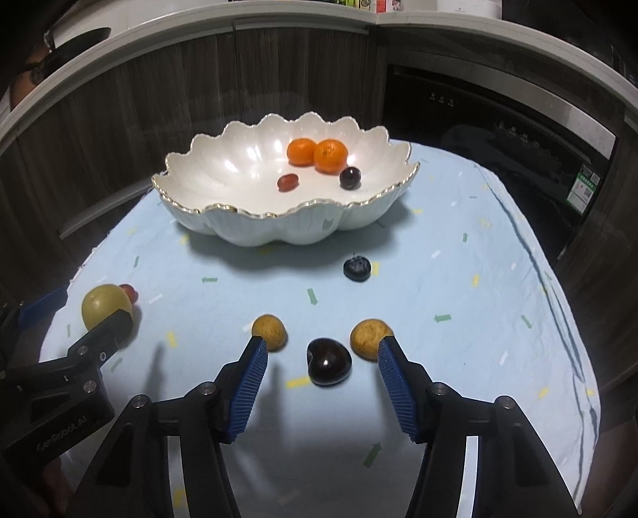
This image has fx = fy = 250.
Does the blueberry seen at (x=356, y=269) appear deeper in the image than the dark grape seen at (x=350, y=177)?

No

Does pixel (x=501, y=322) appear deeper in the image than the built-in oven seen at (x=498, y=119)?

No

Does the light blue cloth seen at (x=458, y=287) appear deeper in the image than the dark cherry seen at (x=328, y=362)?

Yes

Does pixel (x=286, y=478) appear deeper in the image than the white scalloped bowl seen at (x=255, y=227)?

No

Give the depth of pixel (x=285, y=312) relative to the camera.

Roughly 18 centimeters.

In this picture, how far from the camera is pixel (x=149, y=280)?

Roughly 19 centimeters from the viewpoint.

